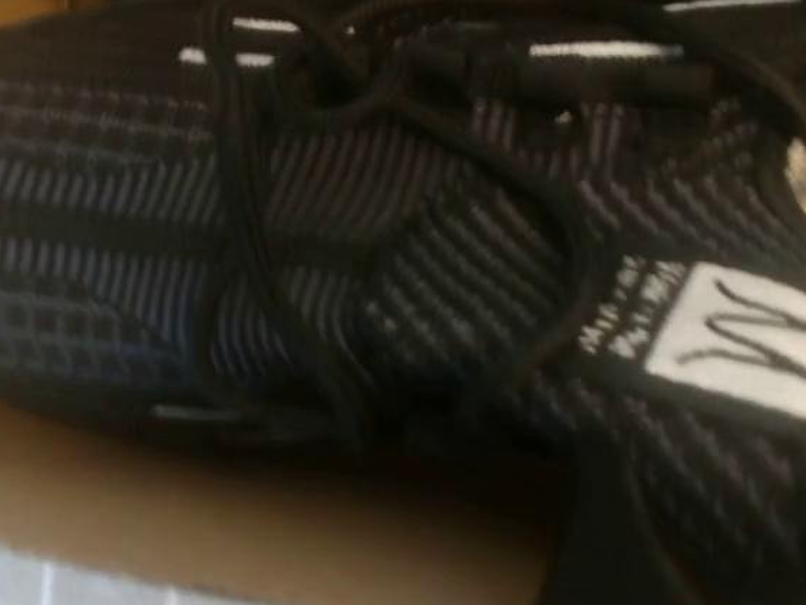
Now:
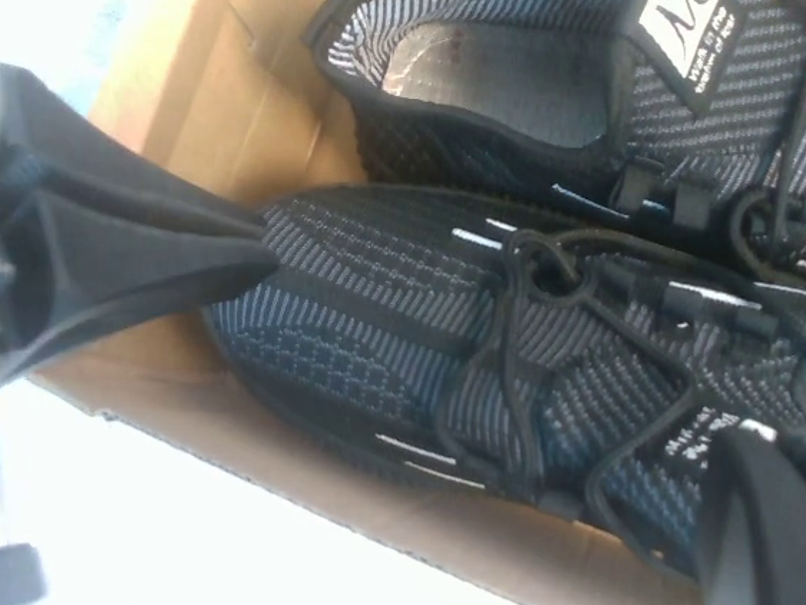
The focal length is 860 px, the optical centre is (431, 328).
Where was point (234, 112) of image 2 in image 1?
out of view
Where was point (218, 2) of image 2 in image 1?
out of view
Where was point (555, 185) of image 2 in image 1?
out of view
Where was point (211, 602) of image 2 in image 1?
out of view
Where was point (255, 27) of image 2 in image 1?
out of view
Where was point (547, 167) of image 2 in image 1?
out of view
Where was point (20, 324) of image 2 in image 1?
out of view
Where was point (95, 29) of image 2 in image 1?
out of view
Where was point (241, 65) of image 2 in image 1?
out of view
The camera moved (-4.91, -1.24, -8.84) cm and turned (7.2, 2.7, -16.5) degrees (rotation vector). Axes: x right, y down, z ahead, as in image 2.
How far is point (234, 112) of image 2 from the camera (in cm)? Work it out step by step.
Same point in image 1: out of view, so can't triangulate
Estimated depth: about 29.4 cm
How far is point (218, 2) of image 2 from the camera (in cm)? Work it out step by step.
Same point in image 1: out of view, so can't triangulate
Estimated depth: about 26.2 cm
